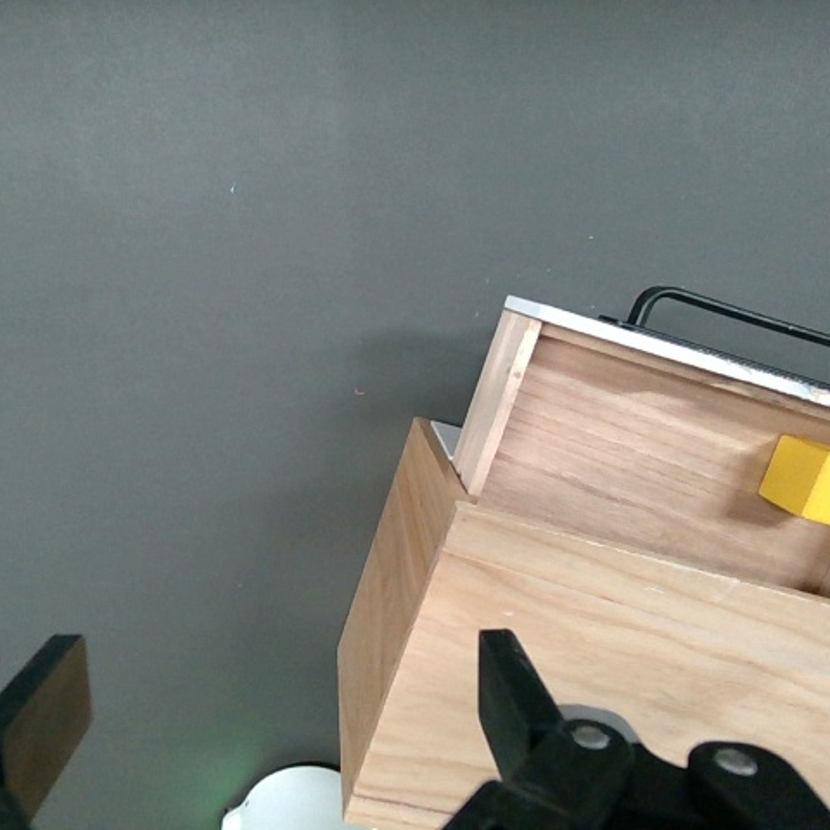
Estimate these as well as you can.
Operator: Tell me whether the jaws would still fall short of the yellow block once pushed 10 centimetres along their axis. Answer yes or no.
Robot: yes
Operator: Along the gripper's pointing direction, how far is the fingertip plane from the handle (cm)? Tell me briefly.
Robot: 29.6 centimetres in the pointing direction.
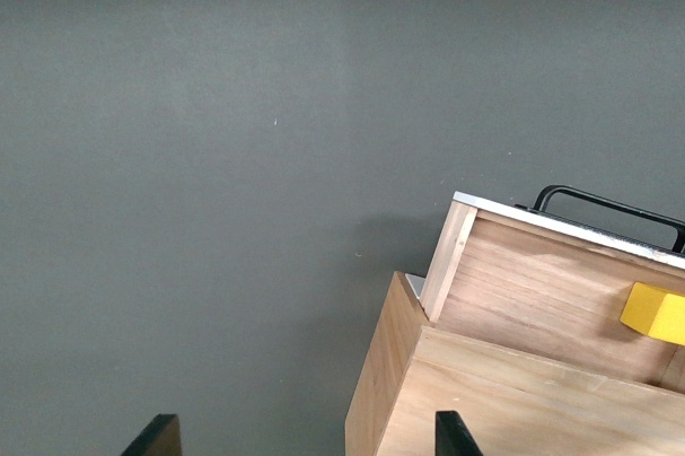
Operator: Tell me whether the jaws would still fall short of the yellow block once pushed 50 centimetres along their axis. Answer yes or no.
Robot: no
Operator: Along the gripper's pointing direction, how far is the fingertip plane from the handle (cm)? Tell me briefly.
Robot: 28.5 centimetres in the pointing direction.
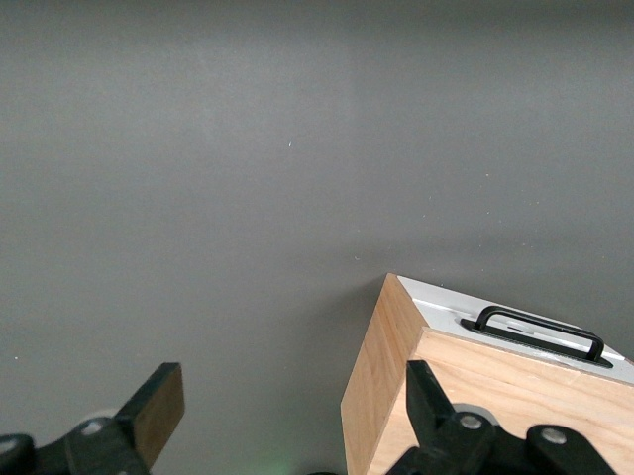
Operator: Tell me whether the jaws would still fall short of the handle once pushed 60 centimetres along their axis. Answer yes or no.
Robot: no
